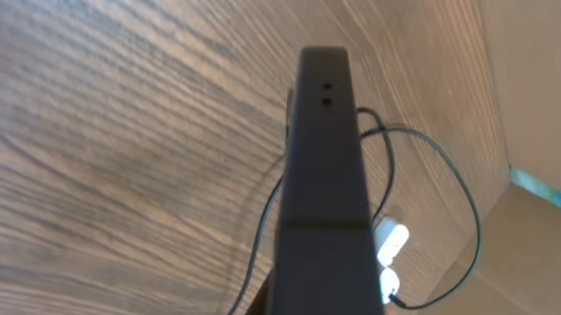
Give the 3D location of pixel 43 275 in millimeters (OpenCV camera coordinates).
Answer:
(-154, 77, 292)

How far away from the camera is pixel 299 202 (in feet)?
0.261

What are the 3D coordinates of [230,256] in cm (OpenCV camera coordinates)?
(-4.5, 9.2, 40.1)

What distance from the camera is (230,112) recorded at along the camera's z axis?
32.0cm

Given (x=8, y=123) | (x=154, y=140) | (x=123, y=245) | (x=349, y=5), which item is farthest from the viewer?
(x=349, y=5)

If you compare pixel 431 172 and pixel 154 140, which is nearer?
pixel 154 140

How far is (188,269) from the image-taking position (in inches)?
14.72

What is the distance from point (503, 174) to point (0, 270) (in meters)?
0.818

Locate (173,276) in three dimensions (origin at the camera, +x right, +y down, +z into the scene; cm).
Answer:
(-8.8, 10.0, 36.7)

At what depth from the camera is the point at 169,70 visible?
27.4 cm

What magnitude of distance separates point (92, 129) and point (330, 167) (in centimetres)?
21.6

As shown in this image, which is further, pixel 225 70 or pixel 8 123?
pixel 225 70

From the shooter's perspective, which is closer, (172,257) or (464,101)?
(172,257)

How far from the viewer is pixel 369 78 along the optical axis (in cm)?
40.0

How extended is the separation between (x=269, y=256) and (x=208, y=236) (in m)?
0.090

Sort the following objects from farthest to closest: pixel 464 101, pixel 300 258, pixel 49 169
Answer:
pixel 464 101
pixel 49 169
pixel 300 258

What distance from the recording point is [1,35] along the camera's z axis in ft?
0.702

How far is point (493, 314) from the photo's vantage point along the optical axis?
789 millimetres

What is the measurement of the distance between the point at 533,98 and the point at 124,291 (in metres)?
0.552

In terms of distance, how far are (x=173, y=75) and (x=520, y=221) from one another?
0.807 m

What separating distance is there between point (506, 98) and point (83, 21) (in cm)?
58.2

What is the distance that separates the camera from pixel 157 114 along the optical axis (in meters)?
0.284

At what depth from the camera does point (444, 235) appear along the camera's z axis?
0.742 metres
